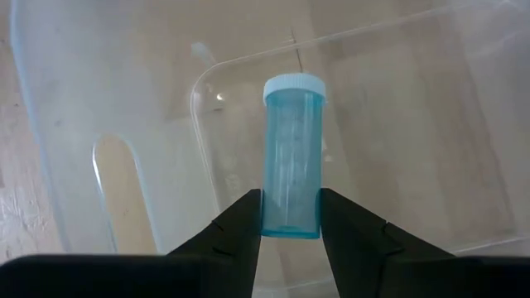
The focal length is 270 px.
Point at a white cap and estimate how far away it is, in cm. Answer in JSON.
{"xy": [294, 86], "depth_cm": 10.7}
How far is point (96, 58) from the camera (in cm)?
13.7
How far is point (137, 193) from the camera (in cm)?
13.7
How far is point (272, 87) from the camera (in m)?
0.111
